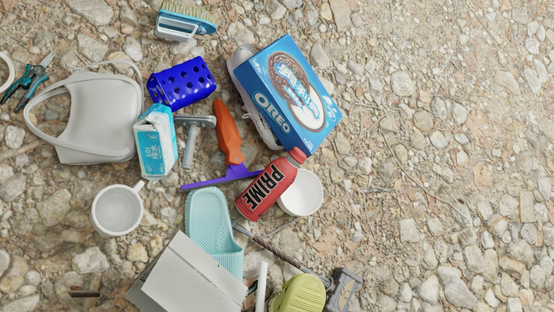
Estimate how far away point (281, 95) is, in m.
0.990
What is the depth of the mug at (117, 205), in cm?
87.6
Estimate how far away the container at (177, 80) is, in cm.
97.4
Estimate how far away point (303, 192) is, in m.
0.993
